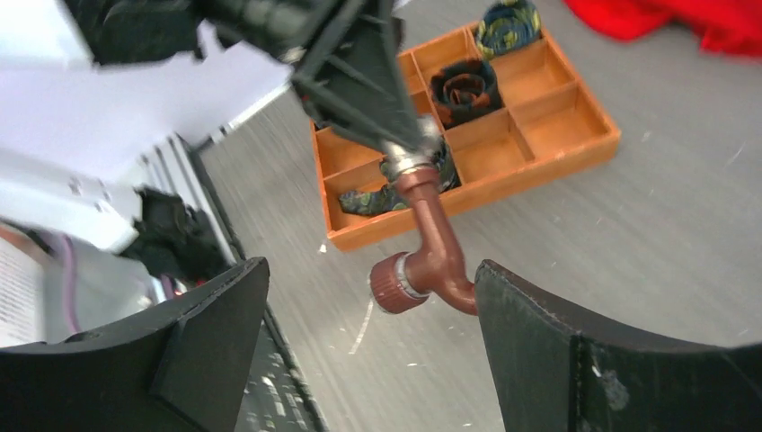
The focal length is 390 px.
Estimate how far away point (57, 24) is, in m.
0.24
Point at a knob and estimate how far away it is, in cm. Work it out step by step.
Position in the image: (395, 296)
Endpoints: (383, 260), (407, 309)
Span in pixels = √((407 − 383)² + (309 − 260)²) = 55 px
True span ≈ 3.5 cm
Distance from the camera = focal length × true span / span in pixels = 390 × 3.5 / 55 = 24.8 cm
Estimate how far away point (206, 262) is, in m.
0.54
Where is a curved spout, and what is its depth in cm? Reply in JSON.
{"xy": [424, 272], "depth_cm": 23.3}
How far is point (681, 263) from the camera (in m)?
0.38
